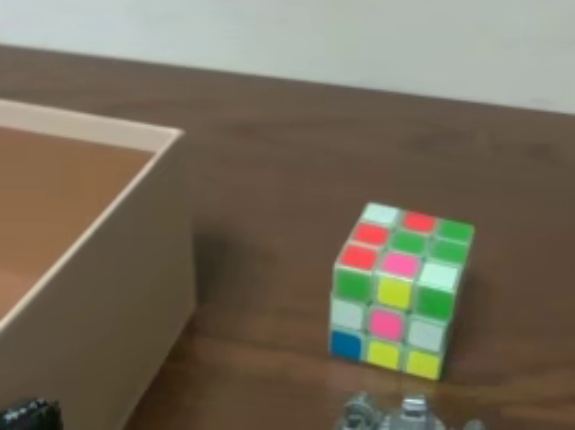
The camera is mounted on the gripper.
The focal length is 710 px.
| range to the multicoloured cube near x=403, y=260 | 32 centimeters |
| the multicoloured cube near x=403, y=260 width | 5 centimeters |
